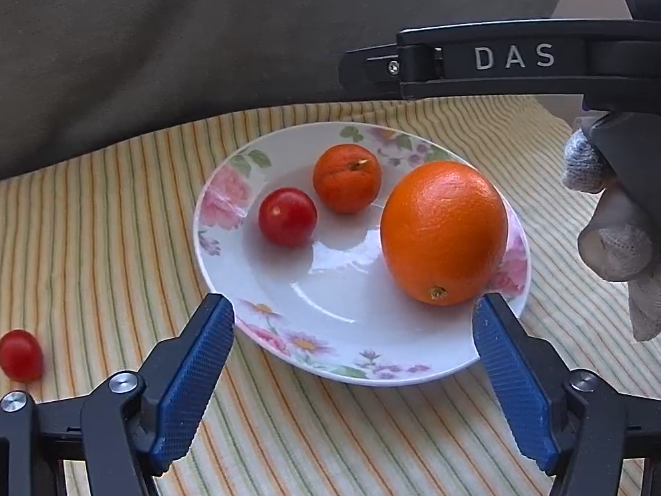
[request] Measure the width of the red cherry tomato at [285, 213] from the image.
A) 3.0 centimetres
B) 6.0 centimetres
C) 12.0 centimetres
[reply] A) 3.0 centimetres
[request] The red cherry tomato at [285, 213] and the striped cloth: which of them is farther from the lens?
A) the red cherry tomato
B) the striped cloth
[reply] A) the red cherry tomato
